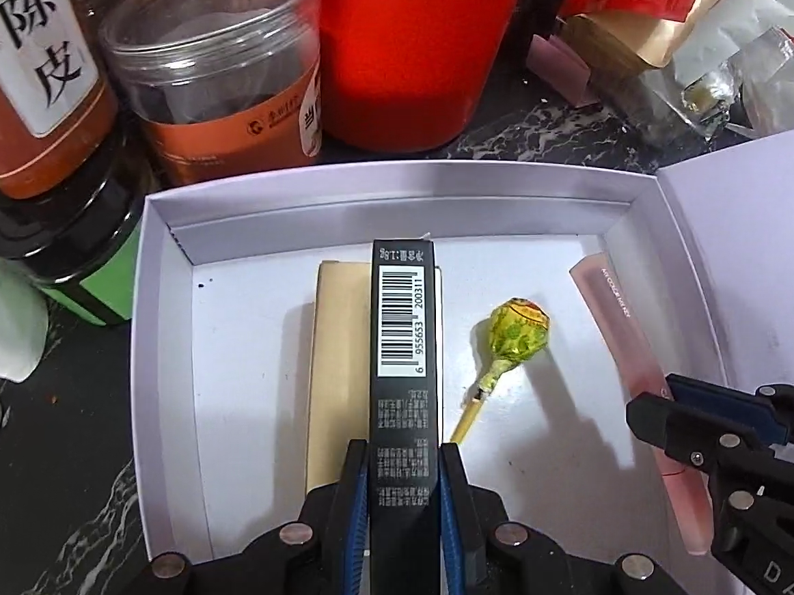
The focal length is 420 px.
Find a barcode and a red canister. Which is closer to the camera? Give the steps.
Barcode: at (402, 324), depth ≈ 10.8 cm
Red canister: at (432, 44), depth ≈ 13.9 cm
Comparison: 10.8 < 13.9
Answer: barcode
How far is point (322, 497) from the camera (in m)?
0.095
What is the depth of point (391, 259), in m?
0.111
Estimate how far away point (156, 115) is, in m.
0.112
